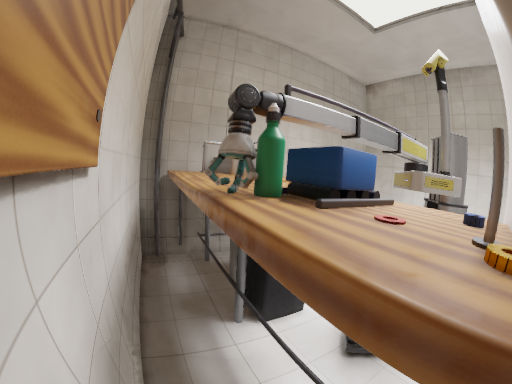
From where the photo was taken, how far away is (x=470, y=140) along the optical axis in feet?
5.520

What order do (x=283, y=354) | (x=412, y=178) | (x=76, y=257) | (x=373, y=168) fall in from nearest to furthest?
(x=76, y=257), (x=373, y=168), (x=412, y=178), (x=283, y=354)

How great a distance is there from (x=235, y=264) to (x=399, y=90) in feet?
11.283

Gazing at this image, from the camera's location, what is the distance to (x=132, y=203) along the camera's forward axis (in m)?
1.318

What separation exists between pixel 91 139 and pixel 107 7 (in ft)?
0.841

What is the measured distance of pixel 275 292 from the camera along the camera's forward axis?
1202mm

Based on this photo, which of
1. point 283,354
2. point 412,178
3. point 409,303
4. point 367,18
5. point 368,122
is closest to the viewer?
point 409,303

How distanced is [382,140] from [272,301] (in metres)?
1.078

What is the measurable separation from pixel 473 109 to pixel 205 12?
3.489 meters

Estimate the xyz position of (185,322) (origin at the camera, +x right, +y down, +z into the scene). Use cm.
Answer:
(-44.2, 81.7, 111.6)

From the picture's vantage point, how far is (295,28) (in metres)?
1.976

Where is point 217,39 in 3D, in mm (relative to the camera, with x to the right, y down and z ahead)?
(-443, -1754, 1997)

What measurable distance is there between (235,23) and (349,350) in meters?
3.142

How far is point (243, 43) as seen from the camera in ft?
7.020

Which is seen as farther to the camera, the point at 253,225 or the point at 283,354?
the point at 283,354

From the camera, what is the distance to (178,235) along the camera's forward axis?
2.129 metres

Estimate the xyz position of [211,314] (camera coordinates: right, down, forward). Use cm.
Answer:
(-29.6, 81.5, 124.1)

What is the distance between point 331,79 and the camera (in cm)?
280.8

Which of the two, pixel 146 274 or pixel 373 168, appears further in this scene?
pixel 146 274

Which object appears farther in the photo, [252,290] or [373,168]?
[252,290]

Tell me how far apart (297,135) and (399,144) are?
77.20 inches

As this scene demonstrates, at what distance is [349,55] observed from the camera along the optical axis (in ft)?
7.744

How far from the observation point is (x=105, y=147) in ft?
1.706
